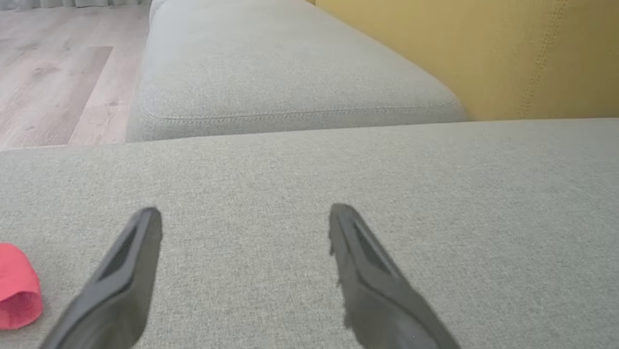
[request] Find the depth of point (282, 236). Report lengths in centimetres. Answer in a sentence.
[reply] Measured from the camera, point (282, 236) is 31.2 cm away.
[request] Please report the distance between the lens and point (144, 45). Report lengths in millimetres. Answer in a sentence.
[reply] Point (144, 45) lies at roughly 2279 mm from the camera.
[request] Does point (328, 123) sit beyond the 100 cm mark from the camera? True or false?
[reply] false
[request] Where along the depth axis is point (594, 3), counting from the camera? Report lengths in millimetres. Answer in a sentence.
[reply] Point (594, 3) appears at a camera distance of 643 mm.
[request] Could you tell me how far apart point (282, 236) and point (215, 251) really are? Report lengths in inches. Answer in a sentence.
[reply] From point (282, 236) to point (215, 251) it is 2.0 in.
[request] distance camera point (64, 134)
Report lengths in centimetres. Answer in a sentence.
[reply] The estimated depth of point (64, 134) from the camera is 125.9 cm.
